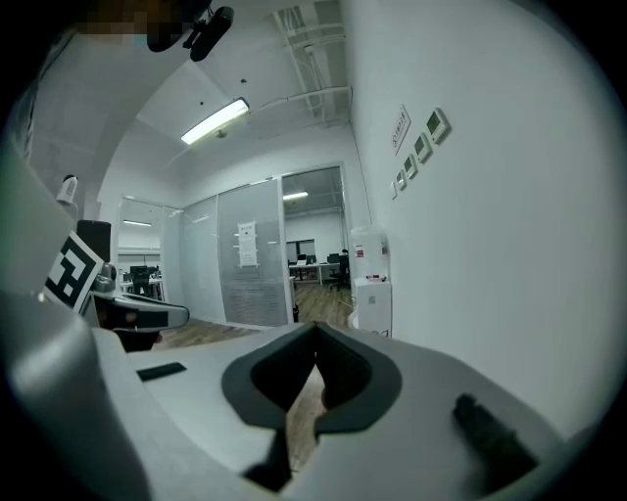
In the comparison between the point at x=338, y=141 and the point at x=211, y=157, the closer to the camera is the point at x=338, y=141.
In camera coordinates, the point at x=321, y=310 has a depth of 2.83 m.
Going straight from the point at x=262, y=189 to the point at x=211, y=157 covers 1.72 m.
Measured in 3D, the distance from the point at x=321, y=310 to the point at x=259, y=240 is 1.81 m.
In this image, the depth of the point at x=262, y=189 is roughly 2.15 m.
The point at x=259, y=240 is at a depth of 2.13 m.
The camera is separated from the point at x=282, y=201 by 2.09 m.
